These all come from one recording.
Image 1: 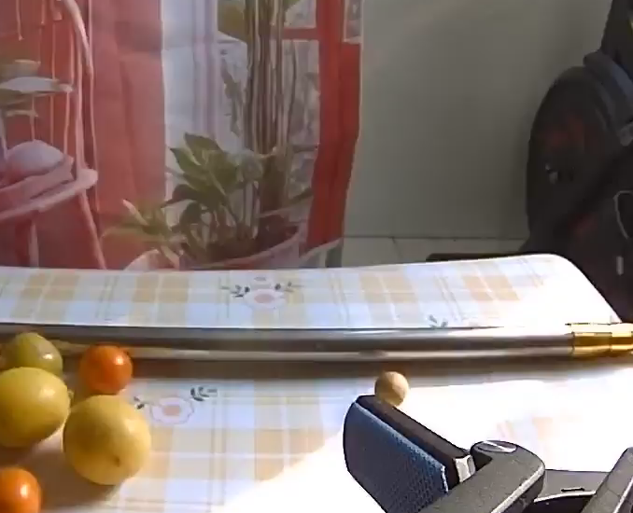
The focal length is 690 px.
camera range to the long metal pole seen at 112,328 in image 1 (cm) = 52.2
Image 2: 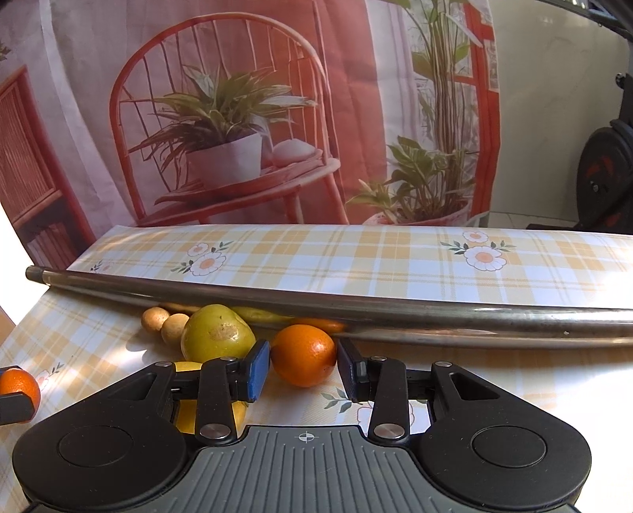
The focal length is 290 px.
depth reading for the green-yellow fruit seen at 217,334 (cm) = 16.3
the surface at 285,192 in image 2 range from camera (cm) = 57.1
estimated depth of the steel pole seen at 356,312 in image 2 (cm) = 17.2
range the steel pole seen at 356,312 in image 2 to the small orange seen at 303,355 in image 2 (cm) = 4.1
